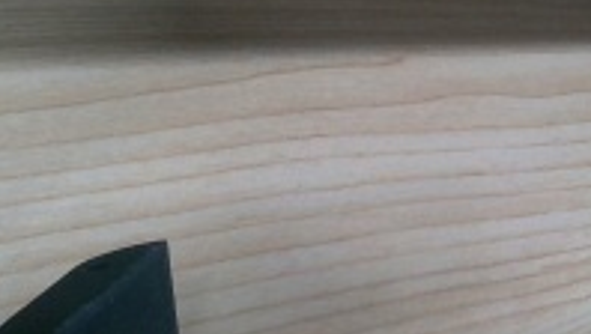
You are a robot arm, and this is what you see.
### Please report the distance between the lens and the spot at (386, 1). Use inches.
9 inches

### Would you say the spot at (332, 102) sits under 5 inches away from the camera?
no

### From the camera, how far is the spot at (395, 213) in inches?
6 inches

